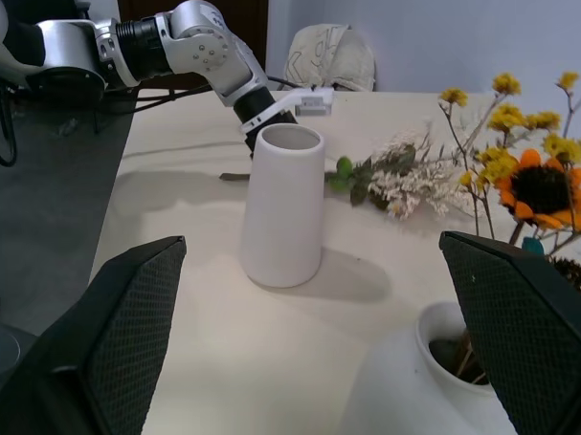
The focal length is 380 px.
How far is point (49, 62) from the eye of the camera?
322mm

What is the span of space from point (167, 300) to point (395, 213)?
0.414m

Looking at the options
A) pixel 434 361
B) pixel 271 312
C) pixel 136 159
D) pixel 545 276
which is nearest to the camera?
pixel 545 276

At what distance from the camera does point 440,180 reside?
1.698 ft

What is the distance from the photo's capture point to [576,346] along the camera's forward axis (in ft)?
0.189

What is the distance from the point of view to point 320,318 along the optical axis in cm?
34.2

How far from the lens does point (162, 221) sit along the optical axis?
425 mm

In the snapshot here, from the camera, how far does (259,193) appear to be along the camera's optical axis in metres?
0.307

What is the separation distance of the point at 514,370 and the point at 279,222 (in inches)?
9.79

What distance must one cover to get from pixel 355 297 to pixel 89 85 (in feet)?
1.055

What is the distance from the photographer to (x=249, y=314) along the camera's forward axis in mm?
339

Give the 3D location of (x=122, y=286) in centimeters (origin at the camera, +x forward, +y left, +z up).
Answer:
(6.7, 3.0, -1.2)

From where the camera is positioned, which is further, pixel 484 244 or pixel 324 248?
pixel 324 248

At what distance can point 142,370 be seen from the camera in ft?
0.231

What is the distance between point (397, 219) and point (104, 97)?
0.359m

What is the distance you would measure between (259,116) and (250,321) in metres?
0.223

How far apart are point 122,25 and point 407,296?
382mm

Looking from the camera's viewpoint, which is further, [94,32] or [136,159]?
[136,159]

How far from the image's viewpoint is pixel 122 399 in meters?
0.063

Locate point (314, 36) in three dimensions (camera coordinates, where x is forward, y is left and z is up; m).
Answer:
(1.382, -0.089, 0.671)

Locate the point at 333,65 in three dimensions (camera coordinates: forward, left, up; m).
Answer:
(1.295, -0.149, 0.528)

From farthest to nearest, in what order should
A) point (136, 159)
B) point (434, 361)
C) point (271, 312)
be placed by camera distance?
point (136, 159), point (271, 312), point (434, 361)

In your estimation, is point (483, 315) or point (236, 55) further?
point (236, 55)
